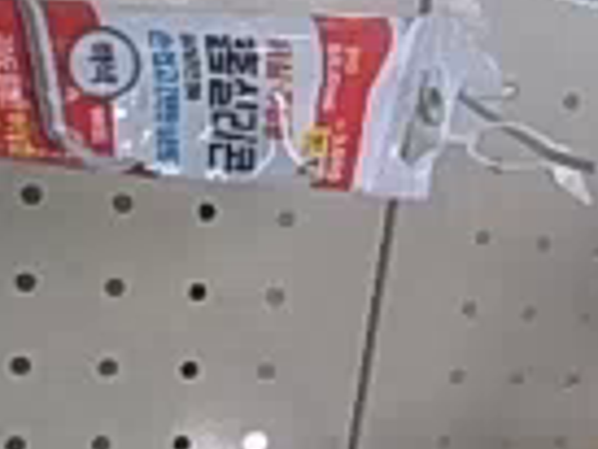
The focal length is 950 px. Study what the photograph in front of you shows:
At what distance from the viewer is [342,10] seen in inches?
13.41

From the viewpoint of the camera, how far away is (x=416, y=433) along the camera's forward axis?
0.38 meters

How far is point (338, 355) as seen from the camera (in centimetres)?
36.2

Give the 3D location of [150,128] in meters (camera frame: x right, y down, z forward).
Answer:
(-0.034, -0.022, 0.230)

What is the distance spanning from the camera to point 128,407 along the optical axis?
1.110 ft

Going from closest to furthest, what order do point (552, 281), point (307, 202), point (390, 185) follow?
point (390, 185), point (307, 202), point (552, 281)

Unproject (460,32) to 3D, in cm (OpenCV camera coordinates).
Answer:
(4.5, -5.3, 26.9)

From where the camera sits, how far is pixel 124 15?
0.721ft

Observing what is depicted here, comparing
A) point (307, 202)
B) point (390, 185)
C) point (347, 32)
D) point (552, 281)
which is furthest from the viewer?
point (552, 281)

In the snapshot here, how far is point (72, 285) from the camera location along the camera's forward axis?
12.78 inches

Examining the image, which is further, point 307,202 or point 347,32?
point 307,202

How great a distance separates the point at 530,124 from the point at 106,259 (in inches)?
6.64

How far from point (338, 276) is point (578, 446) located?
146 mm

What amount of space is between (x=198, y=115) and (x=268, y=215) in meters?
0.12

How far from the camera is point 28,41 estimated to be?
211mm

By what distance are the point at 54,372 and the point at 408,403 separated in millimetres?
137

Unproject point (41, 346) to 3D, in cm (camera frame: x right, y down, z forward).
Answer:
(-8.6, 4.2, 32.5)

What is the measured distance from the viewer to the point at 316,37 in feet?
0.77

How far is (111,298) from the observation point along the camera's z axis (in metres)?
0.33

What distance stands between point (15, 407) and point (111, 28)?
161 millimetres

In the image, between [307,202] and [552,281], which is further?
[552,281]

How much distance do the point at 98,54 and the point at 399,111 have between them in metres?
0.08
